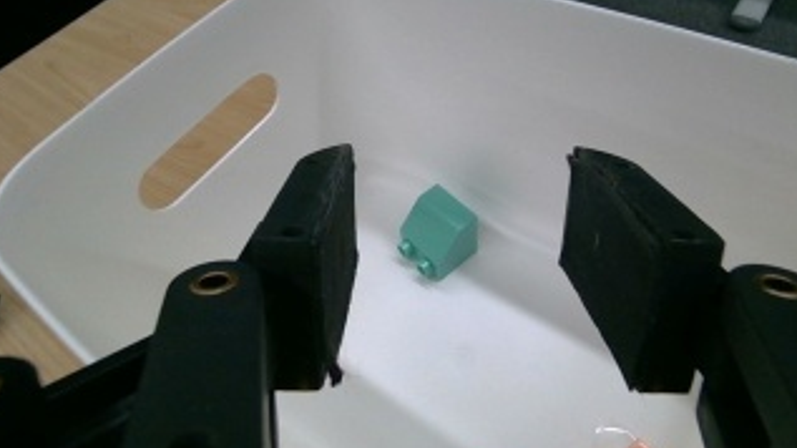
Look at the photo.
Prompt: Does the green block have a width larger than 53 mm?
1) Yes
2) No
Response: 2

